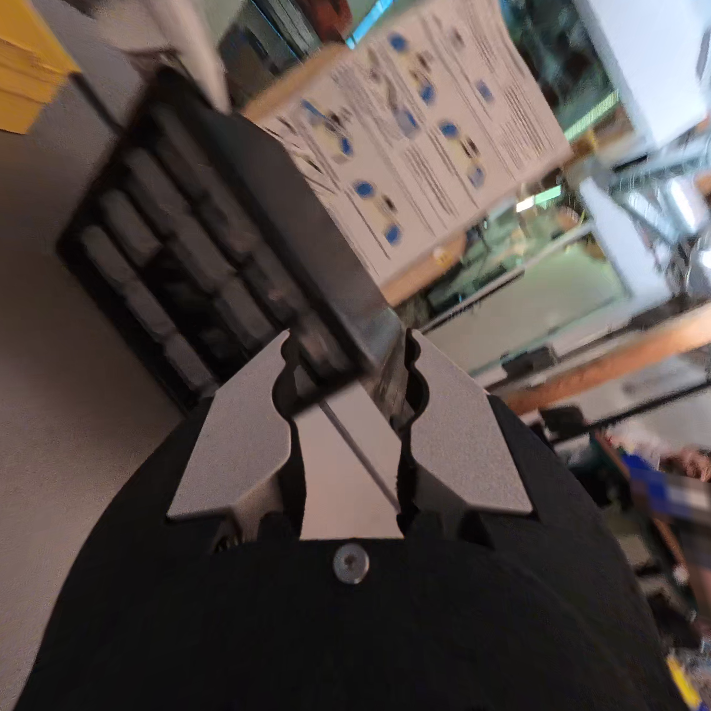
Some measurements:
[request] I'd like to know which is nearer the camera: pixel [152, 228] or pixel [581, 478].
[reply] pixel [152, 228]
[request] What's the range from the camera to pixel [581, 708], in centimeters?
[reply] 3.7 centimeters
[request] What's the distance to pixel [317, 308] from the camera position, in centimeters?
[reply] 22.8 centimeters
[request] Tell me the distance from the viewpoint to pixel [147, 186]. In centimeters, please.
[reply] 24.0 centimeters
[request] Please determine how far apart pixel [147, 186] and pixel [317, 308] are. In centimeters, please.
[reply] 17.2 centimeters
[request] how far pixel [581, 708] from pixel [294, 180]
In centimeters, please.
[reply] 36.7 centimeters
